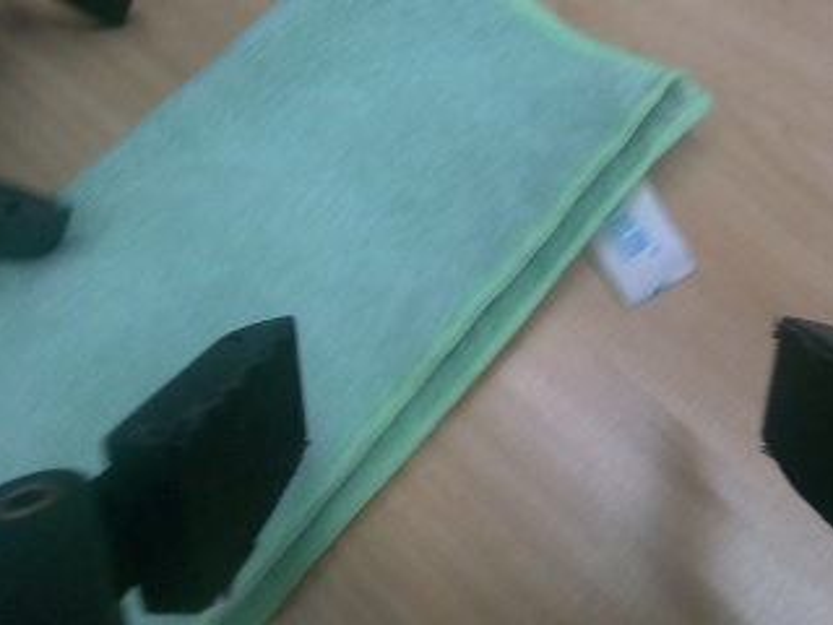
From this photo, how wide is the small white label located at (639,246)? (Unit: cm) 2.1 cm
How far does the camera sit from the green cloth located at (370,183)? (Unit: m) 0.150 m
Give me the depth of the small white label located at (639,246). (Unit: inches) 5.7 in
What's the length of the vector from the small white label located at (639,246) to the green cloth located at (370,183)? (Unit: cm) 7.2 cm
